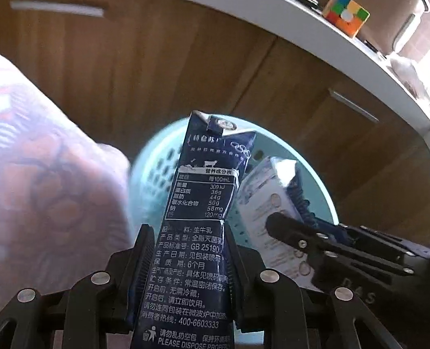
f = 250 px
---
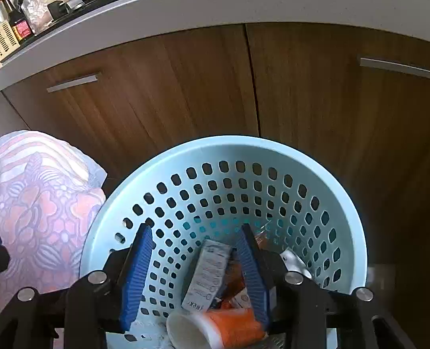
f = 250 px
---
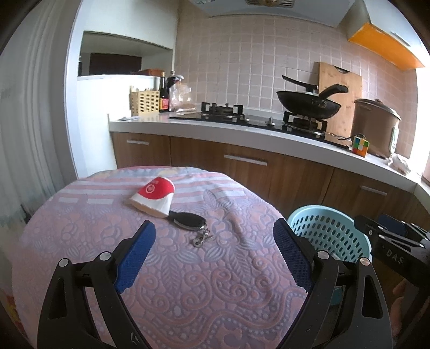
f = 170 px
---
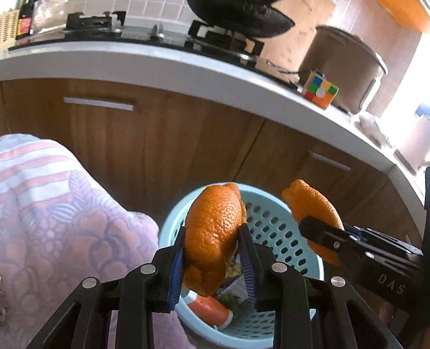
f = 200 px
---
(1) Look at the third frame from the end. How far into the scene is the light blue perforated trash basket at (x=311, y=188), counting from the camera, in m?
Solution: 0.243
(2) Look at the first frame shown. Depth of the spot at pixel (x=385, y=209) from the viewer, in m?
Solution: 0.573
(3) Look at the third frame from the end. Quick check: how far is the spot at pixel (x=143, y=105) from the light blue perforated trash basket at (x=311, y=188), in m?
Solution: 0.277
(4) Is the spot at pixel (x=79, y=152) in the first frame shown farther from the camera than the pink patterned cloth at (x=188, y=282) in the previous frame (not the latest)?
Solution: Nope.
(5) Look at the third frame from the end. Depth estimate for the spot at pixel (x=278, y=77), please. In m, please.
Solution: 0.274
